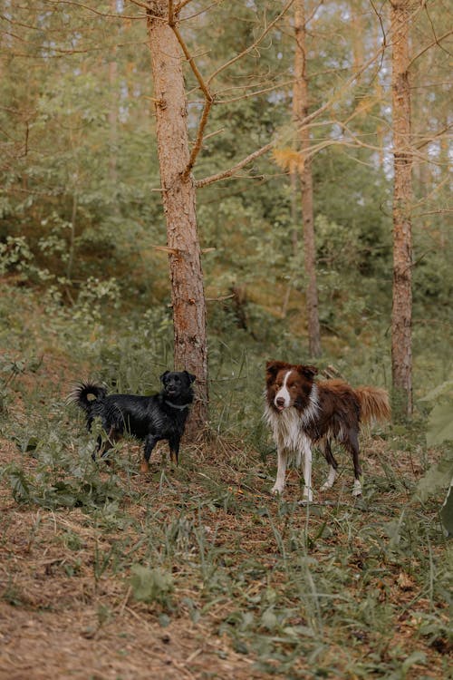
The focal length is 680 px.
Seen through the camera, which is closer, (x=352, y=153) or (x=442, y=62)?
(x=442, y=62)

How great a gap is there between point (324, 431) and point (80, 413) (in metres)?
2.55

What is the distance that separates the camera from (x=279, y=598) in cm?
379

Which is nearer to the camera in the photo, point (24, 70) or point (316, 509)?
point (316, 509)

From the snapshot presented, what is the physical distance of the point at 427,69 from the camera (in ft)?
34.6

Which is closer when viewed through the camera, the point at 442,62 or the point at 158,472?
the point at 158,472

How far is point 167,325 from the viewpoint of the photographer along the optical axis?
408 inches

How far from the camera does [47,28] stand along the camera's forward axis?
8367 millimetres

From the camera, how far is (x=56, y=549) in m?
4.16

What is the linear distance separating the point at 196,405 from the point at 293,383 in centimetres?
116

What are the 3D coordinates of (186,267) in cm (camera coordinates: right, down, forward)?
(-38, -68, 646)

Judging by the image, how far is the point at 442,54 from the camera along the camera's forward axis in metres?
9.09

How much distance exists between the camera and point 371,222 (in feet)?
56.9

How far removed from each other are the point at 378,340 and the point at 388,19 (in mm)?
7502

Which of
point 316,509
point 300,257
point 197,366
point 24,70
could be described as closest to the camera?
point 316,509

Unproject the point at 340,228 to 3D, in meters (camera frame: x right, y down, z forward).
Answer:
(2.46, -2.40, 14.74)

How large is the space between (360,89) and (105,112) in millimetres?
6931

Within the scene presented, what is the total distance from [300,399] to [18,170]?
8072 mm

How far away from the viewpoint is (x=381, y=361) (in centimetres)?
1262

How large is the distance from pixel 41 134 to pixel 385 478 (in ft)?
29.1

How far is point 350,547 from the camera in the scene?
4637mm

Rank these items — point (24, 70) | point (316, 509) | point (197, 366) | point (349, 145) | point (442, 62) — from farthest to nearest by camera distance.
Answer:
point (24, 70) > point (442, 62) > point (197, 366) > point (316, 509) > point (349, 145)

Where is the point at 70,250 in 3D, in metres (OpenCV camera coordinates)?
(-3.13, -1.79, 13.65)
